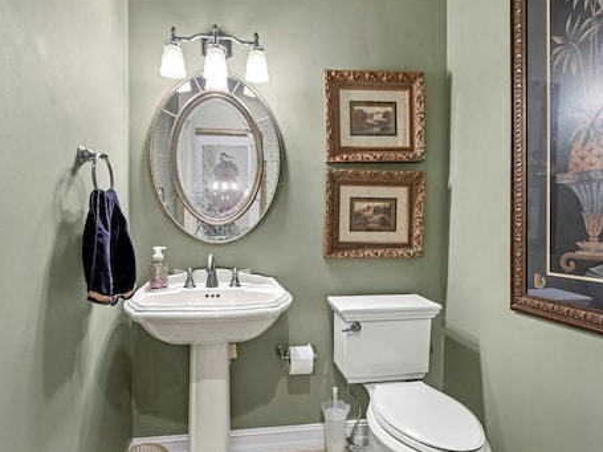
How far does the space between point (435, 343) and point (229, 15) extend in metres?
2.09

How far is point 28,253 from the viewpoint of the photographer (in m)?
0.85

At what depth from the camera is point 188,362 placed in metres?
1.78

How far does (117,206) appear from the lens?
45.9 inches

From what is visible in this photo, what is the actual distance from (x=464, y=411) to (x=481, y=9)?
1799 millimetres

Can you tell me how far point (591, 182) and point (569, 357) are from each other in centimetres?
62

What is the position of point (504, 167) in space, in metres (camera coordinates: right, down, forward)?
(0.89, -0.26, 1.55)

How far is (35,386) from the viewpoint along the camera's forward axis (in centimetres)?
87

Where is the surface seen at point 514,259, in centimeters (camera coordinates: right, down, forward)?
(89, 14, 148)

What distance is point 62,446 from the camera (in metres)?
1.01

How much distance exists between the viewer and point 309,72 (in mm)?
1824

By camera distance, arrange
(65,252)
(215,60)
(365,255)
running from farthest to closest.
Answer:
(365,255)
(215,60)
(65,252)

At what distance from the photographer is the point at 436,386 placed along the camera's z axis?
1982 mm

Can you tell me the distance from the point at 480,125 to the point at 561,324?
93 centimetres

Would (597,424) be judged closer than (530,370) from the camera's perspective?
Yes

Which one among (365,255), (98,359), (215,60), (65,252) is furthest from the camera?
(365,255)

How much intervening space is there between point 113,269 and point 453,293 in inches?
65.0

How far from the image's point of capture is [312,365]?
1.76 meters

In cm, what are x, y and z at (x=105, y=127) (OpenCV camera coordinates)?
(-81, -40, 137)

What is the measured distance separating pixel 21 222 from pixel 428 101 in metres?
1.90

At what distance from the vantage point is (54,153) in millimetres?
977

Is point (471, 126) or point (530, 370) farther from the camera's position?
point (471, 126)

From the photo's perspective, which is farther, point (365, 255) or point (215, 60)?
point (365, 255)
